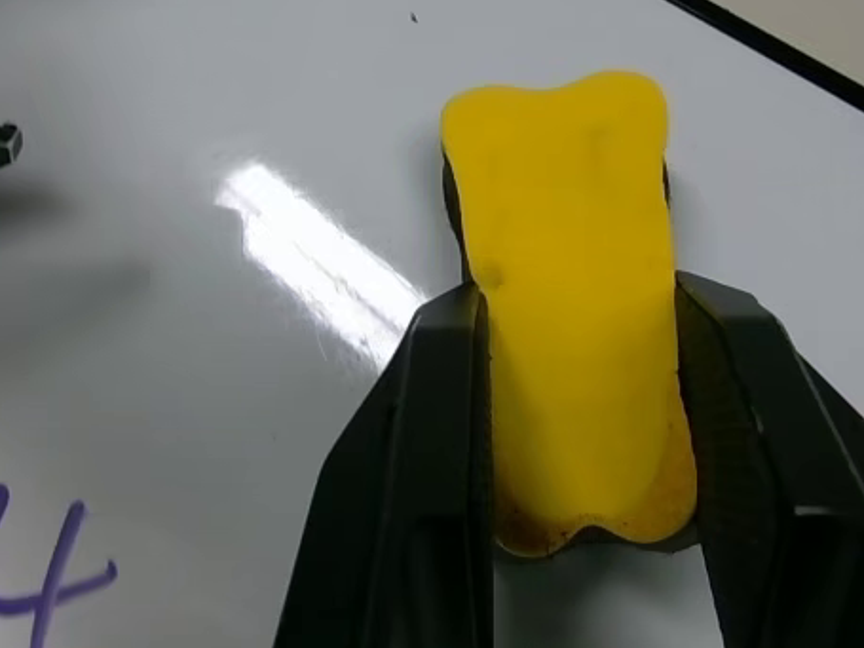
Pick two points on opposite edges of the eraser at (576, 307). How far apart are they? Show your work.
True size: about 6.1 cm
Edge pixels: (549, 88), (604, 532)
Size in the image = sqrt((604 - 549)^2 + (532 - 88)^2) = 447 px
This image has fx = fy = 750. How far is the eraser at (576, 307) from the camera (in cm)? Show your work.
Distance from the camera = focal length * true size / size in the image = 750 * 6.1 / 447 = 10.2 cm
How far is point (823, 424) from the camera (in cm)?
6.9
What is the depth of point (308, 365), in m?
0.12
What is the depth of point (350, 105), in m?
0.14
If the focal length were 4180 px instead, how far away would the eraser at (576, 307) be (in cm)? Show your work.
Distance from the camera = focal length * true size / size in the image = 4180 * 6.1 / 447 = 57.0 cm
